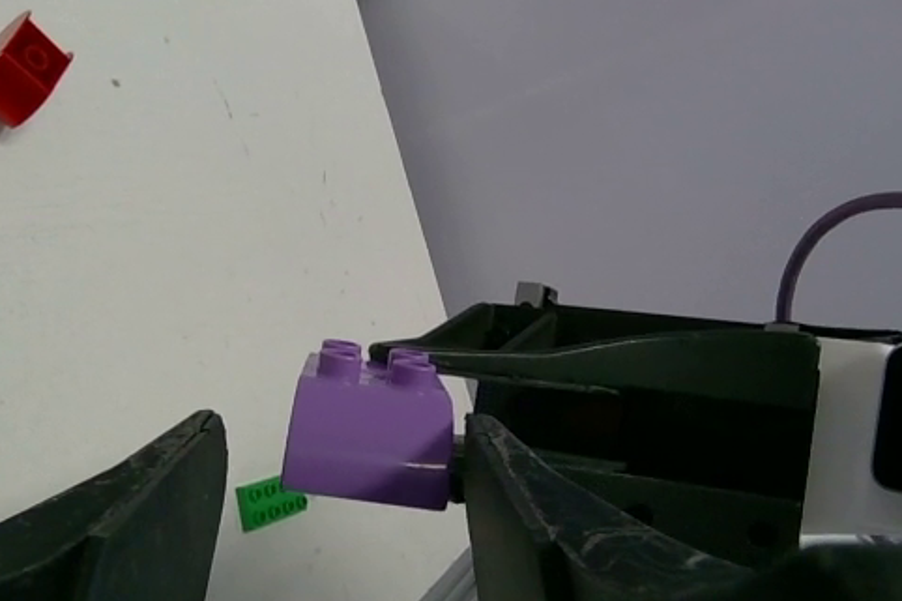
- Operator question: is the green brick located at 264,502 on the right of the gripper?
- no
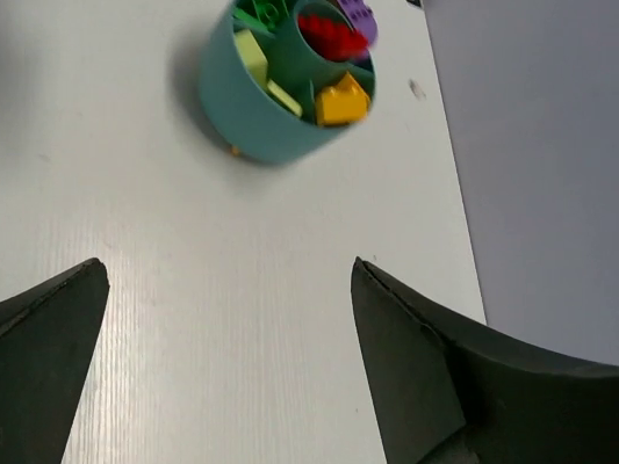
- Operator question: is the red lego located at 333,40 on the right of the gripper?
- yes
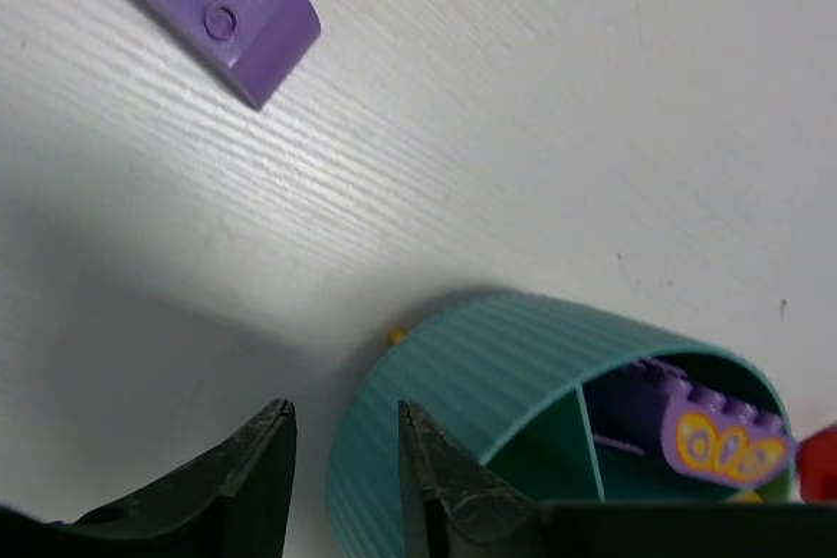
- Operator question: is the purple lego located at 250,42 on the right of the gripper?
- no
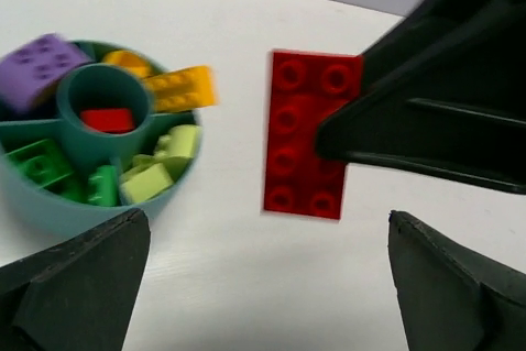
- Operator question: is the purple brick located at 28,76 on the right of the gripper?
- no
